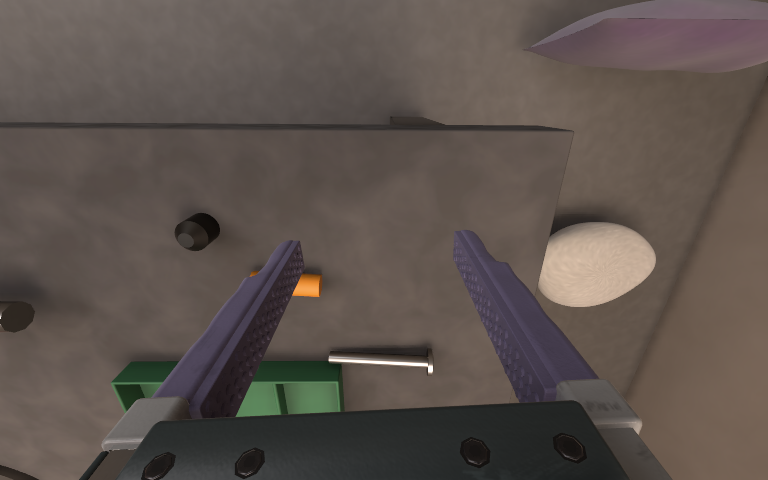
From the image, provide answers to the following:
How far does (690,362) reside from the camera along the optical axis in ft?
3.79

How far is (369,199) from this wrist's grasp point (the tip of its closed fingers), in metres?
0.10

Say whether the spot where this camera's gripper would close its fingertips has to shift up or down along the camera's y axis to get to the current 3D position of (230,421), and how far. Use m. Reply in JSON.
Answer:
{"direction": "down", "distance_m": 0.029}

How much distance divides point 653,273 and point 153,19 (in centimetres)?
184.9

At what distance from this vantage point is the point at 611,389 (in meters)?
0.07

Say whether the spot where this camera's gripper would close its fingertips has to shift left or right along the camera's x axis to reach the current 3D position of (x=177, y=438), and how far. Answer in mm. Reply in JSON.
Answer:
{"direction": "left", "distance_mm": 34}

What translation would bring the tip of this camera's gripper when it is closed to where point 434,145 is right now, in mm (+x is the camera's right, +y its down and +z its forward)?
(43, -78, 74)

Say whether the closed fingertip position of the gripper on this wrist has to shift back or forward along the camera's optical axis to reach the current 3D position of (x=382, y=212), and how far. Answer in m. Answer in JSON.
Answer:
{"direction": "forward", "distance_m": 0.095}

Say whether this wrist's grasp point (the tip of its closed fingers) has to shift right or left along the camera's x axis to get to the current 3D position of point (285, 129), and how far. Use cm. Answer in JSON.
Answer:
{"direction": "left", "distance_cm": 7.1}

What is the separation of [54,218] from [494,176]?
368 millimetres

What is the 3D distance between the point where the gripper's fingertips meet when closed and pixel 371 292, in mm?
135

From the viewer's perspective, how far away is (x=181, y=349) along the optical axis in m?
0.32

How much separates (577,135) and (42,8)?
1.57 meters

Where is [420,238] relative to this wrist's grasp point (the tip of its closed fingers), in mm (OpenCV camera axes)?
(35, -6, 105)

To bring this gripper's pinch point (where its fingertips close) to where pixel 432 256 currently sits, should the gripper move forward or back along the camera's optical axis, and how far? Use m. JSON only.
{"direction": "forward", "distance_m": 0.113}

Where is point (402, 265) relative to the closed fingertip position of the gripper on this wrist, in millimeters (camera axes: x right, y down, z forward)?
(20, 18, 116)

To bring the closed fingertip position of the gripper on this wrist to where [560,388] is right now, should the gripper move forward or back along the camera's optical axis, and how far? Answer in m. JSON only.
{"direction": "back", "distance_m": 0.097}

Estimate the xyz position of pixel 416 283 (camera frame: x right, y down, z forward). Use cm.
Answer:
(3.0, 4.1, 29.2)

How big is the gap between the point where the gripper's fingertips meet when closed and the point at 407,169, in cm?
10.4

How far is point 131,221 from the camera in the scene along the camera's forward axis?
0.866 ft
